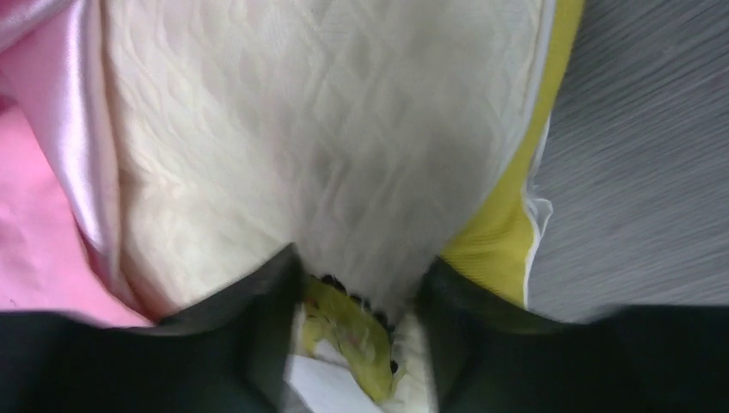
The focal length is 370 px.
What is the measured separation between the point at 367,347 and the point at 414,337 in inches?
0.66

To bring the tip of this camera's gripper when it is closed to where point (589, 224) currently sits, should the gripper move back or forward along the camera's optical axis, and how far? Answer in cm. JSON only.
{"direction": "forward", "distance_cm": 3.3}

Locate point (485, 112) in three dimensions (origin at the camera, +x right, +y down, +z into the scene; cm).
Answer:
(3.6, -2.9, 11.0)

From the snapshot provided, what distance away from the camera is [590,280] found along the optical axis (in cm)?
19.2

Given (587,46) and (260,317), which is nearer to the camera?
(260,317)

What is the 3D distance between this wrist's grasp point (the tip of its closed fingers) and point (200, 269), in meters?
0.065

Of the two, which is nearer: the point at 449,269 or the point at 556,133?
the point at 449,269

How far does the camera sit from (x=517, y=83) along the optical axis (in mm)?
107

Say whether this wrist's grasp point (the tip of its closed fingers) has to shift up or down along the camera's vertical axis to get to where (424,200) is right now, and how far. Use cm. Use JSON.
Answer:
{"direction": "up", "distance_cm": 2.0}

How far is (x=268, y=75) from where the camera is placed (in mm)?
120

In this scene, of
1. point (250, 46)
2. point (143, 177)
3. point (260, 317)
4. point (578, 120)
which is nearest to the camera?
point (260, 317)

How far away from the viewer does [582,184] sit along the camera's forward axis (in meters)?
0.177

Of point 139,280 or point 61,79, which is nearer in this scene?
point 61,79

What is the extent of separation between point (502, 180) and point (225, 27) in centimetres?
10.2

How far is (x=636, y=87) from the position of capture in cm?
15.7

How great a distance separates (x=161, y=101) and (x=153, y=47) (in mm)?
18

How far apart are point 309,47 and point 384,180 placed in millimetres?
47

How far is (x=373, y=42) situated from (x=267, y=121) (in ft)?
0.142

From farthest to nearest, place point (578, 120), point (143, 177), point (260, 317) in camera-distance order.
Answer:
point (578, 120), point (143, 177), point (260, 317)

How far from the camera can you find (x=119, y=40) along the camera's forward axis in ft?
0.426

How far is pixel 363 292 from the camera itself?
12.5 centimetres

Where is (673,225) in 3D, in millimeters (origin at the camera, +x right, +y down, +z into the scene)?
(144, 8, 171)

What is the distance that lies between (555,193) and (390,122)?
0.111 m

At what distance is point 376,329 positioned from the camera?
0.121 meters

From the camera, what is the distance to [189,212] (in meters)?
0.147

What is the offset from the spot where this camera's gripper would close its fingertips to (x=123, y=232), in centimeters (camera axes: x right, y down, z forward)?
(-9.8, -0.8, 0.5)

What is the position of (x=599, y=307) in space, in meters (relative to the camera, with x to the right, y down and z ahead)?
(0.125, 0.052, 0.195)
